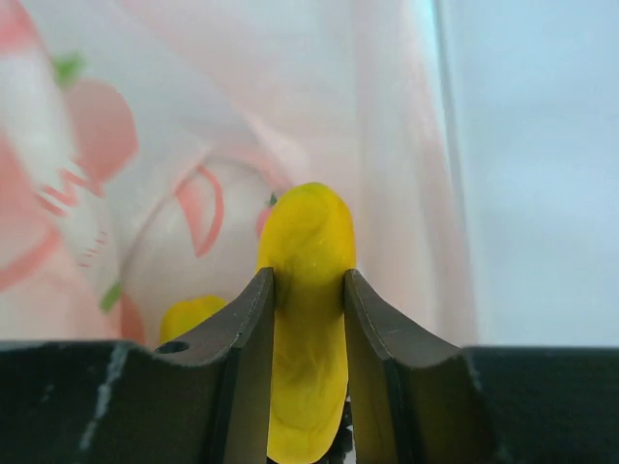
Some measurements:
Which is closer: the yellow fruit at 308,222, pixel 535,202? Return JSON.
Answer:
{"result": "yellow fruit at 308,222"}
